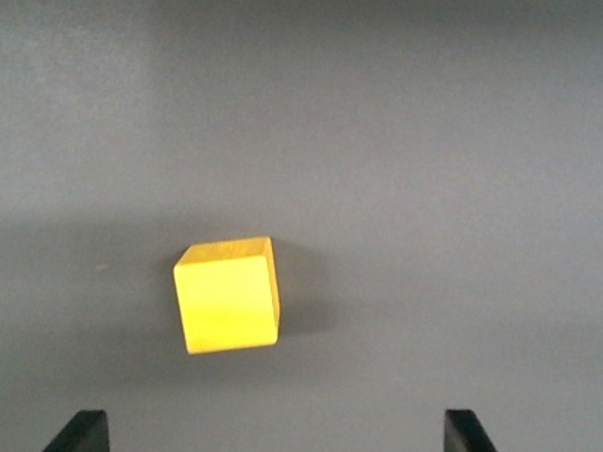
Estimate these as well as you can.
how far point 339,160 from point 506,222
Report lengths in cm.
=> 10.9
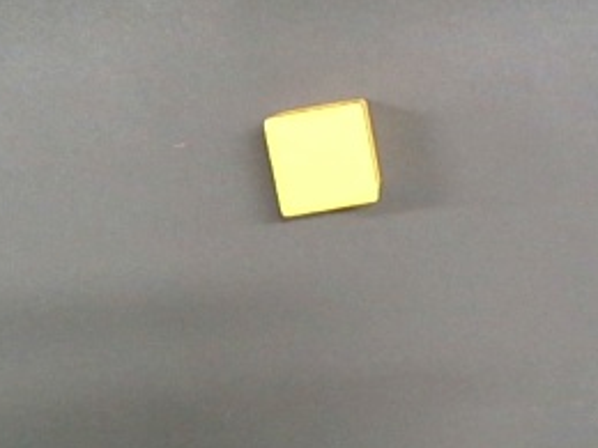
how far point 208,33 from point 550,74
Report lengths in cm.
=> 18.5
